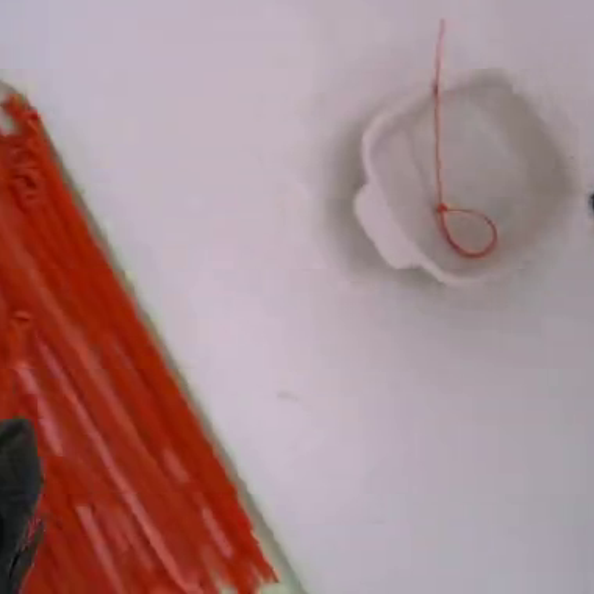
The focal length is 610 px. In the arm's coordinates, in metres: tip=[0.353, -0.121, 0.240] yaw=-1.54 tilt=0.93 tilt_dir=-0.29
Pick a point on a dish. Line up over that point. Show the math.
Dish: at (396, 221)
Spot straight below the gripper: (133, 478)
Error right in the image ≈ 0.146 m
Error up in the image ≈ 0.157 m
Image right, in the arm's axes = (cos(yaw), sin(yaw)) = (cos(-1.54), sin(-1.54)) = (0.031, -1.000)
Image up, in the arm's axes = (-sin(yaw), cos(yaw)) = (1.000, 0.031)
Move = error right × image right + error up × image up = 0.146 × (0.031, -1.000) + 0.157 × (1.000, 0.031) = (0.162, -0.141) m
Target = tip + move = (0.353, -0.121) + (0.162, -0.141) = (0.515, -0.262) m
Length of the move = √(0.162² + (-0.141)²) = 0.215 m
Lined up before the move (within 0.02 m)? 0.215 ≥ 0.02, so no
